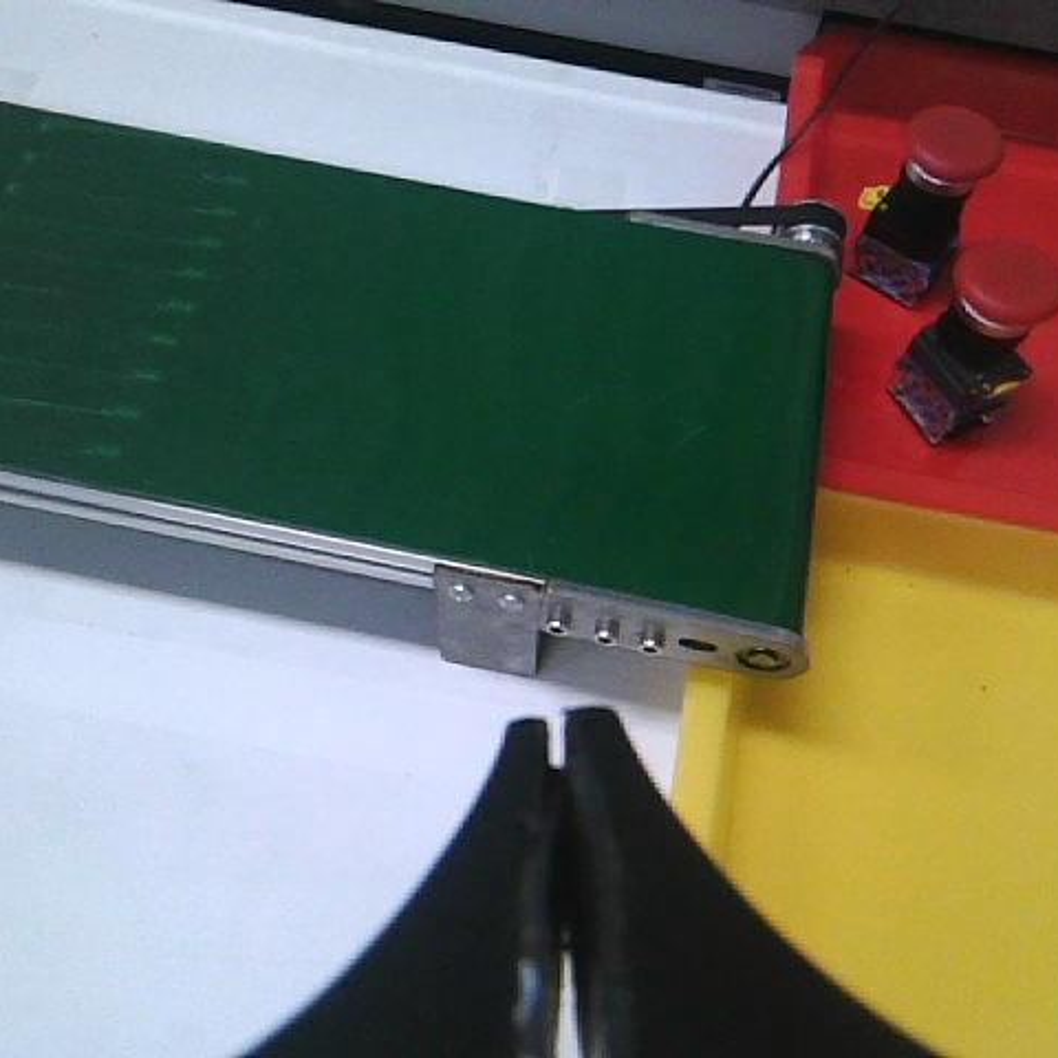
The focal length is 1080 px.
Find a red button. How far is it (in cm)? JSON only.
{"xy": [953, 144], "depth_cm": 41.2}
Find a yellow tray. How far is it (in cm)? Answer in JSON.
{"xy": [997, 810], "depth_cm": 36.0}
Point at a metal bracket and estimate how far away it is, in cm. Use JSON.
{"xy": [488, 611], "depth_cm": 33.5}
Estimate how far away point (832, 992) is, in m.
0.067
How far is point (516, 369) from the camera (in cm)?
35.8
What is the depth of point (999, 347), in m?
0.389
